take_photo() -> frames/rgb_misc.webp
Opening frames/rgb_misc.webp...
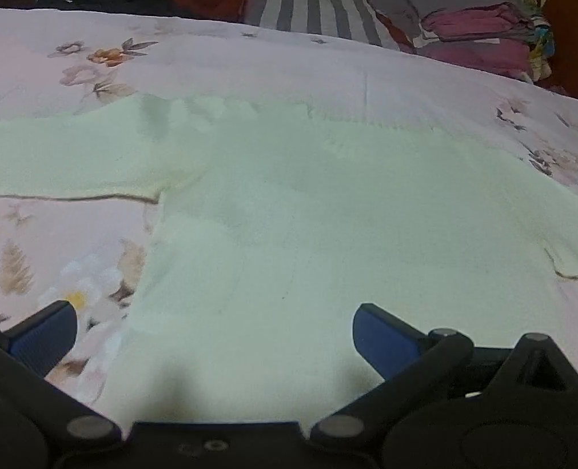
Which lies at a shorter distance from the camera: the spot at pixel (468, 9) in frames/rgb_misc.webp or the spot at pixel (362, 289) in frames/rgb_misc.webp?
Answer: The spot at pixel (362, 289) in frames/rgb_misc.webp.
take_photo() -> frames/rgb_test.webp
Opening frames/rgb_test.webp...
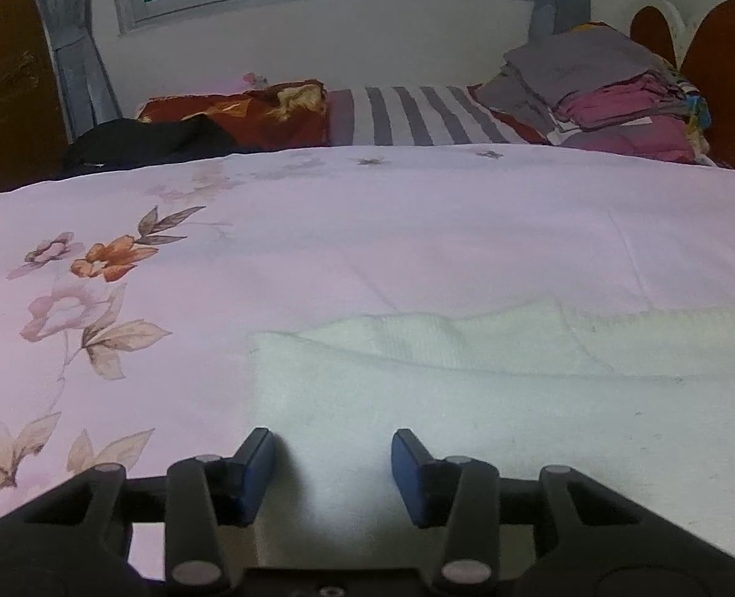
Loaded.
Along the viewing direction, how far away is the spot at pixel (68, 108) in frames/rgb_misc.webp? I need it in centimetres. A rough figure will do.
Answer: 39 centimetres.
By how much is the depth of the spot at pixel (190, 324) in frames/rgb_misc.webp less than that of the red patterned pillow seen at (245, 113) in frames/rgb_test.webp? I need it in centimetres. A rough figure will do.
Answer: 80 centimetres.
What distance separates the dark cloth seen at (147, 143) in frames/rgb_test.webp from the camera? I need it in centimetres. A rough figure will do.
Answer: 87 centimetres.
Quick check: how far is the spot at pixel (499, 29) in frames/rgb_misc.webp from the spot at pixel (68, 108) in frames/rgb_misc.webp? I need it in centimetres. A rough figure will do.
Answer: 137 centimetres.
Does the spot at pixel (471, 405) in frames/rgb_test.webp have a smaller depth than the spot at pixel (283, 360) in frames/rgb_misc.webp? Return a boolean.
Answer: True
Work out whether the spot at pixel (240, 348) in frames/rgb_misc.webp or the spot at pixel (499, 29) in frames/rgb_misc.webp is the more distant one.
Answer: The spot at pixel (499, 29) in frames/rgb_misc.webp.
